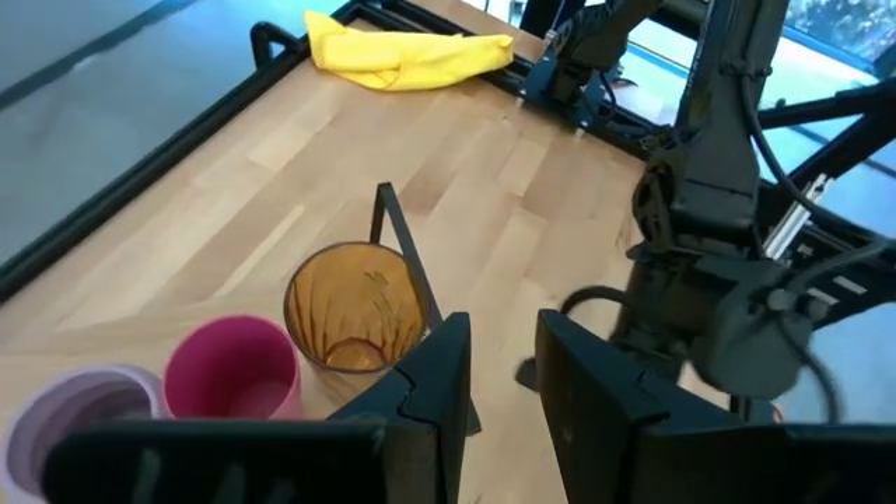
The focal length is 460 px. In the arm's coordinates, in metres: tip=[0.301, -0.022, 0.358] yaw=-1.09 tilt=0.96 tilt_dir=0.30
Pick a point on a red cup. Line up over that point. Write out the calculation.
Red cup: at (231, 378)
Going straight down, the gripper lands at: (363, 496)
Gap right in the image ≈ -0.111 m
Gap up in the image ≈ 0.066 m
Image right, in the arm's axes = (cos(yaw), sin(yaw)) = (cos(-1.09), sin(-1.09)) = (0.462, -0.887)
Image up, in the arm's axes = (-sin(yaw), cos(yaw)) = (0.887, 0.462)
Move = gap right × image right + gap up × image up = -0.111 × (0.462, -0.887) + 0.066 × (0.887, 0.462) = (0.007, 0.129) m
Goal = tip + move = (0.301, -0.022) + (0.007, 0.129) = (0.308, 0.107) m
Distance to move = √(0.007² + 0.129²) = 0.129 m
Lined up already (within 0.02 m)? 0.129 ≥ 0.02, so no
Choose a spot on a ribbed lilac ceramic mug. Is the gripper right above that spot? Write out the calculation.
Ribbed lilac ceramic mug: at (104, 392)
Going straight down, the gripper lands at: (363, 496)
Gap right in the image ≈ -0.185 m
Gap up in the image ≈ 0.046 m
Image right, in the arm's axes = (cos(yaw), sin(yaw)) = (cos(-1.09), sin(-1.09)) = (0.462, -0.887)
Image up, in the arm's axes = (-sin(yaw), cos(yaw)) = (0.887, 0.462)
Move = gap right × image right + gap up × image up = -0.185 × (0.462, -0.887) + 0.046 × (0.887, 0.462) = (-0.045, 0.185) m
Goal = tip + move = (0.301, -0.022) + (-0.045, 0.185) = (0.256, 0.163) m
Distance to move = √((-0.045)² + 0.185²) = 0.190 m
Lined up (within 0.02 m)? 0.190 ≥ 0.02, so no
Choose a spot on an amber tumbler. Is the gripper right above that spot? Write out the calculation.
Amber tumbler: at (353, 305)
Going straight down, the gripper lands at: (363, 496)
Gap right in the image ≈ -0.030 m
Gap up in the image ≈ 0.128 m
Image right, in the arm's axes = (cos(yaw), sin(yaw)) = (cos(-1.09), sin(-1.09)) = (0.462, -0.887)
Image up, in the arm's axes = (-sin(yaw), cos(yaw)) = (0.887, 0.462)
Move = gap right × image right + gap up × image up = -0.030 × (0.462, -0.887) + 0.128 × (0.887, 0.462) = (0.100, 0.086) m
Goal = tip + move = (0.301, -0.022) + (0.100, 0.086) = (0.401, 0.064) m
Distance to move = √(0.100² + 0.086²) = 0.132 m
Lined up (within 0.02 m)? 0.132 ≥ 0.02, so no
